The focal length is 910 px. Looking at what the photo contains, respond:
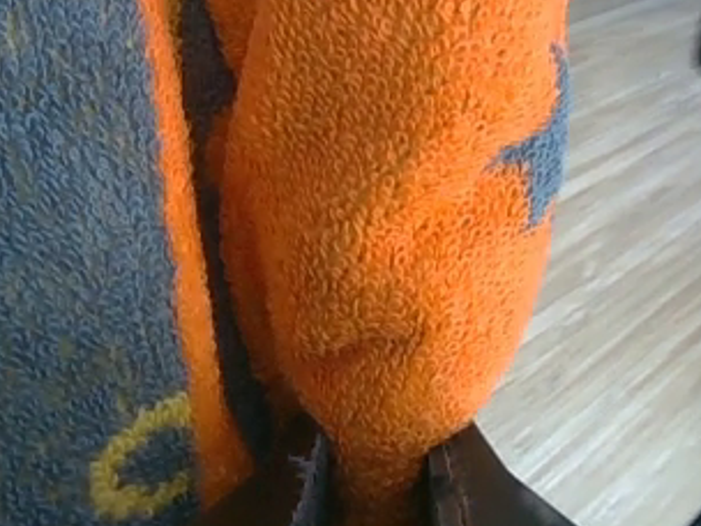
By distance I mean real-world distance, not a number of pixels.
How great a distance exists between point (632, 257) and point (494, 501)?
0.514 feet

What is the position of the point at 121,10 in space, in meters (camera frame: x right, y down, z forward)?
(-0.030, -0.033, 0.123)

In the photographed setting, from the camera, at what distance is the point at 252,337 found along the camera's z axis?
140 millimetres

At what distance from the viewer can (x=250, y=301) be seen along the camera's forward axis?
0.14 metres

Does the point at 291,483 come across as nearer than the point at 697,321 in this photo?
Yes

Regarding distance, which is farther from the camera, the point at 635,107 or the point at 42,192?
the point at 635,107

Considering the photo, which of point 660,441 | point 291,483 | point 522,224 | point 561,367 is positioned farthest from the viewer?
point 660,441

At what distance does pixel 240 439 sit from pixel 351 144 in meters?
0.05

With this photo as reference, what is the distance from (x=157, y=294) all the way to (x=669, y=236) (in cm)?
16.8

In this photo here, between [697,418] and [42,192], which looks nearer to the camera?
[42,192]

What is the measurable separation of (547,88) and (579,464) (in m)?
0.14

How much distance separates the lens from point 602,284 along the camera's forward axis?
0.748 ft

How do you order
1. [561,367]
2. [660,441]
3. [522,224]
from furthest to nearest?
1. [660,441]
2. [561,367]
3. [522,224]

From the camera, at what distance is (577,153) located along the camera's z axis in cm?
21.3

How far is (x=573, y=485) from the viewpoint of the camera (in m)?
0.23

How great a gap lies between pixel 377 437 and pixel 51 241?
0.05 meters

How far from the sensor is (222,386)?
0.14 meters

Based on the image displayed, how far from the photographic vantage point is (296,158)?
11.8cm

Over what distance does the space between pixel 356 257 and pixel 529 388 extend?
4.24 inches

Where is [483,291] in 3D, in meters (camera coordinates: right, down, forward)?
(0.018, 0.004, 0.121)

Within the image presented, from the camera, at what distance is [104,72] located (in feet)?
0.40

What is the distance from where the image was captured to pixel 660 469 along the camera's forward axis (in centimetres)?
26.5

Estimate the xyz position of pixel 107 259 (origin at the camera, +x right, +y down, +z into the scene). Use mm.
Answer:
(-33, 0, 125)
